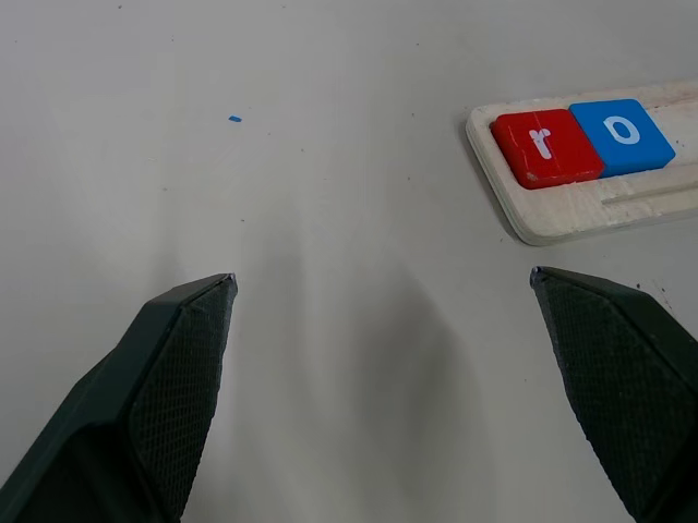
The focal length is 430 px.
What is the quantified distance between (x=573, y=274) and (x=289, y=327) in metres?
0.07

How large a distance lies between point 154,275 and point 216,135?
0.185 feet

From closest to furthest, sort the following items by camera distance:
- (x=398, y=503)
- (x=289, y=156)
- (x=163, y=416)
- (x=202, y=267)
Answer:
(x=163, y=416)
(x=398, y=503)
(x=202, y=267)
(x=289, y=156)

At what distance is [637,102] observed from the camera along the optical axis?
0.17 meters

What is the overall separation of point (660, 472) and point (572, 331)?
0.03 m

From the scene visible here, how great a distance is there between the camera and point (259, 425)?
11.0cm

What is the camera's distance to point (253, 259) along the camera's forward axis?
131 mm

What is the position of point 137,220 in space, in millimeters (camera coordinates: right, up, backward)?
(-66, 14, -134)

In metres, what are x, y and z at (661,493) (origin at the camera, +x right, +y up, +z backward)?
(0.045, -0.033, -0.060)

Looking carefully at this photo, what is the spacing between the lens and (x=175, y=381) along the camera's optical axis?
67 mm

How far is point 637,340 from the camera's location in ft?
0.21

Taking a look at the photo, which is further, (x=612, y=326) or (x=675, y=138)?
(x=675, y=138)

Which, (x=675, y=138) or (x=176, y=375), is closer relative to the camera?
(x=176, y=375)

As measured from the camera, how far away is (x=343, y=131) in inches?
6.20

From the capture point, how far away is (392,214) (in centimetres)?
14.3

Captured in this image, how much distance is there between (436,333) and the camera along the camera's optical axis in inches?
4.92

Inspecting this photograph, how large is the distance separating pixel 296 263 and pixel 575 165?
0.10 m

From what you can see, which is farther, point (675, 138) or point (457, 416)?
point (675, 138)

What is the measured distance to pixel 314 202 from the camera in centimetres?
14.2

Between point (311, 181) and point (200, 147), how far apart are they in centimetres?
4.1

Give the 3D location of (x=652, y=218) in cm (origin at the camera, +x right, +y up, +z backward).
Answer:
(10.8, 1.6, -15.0)

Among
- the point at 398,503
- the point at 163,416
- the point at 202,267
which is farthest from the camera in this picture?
the point at 202,267

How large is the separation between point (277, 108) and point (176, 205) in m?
0.05
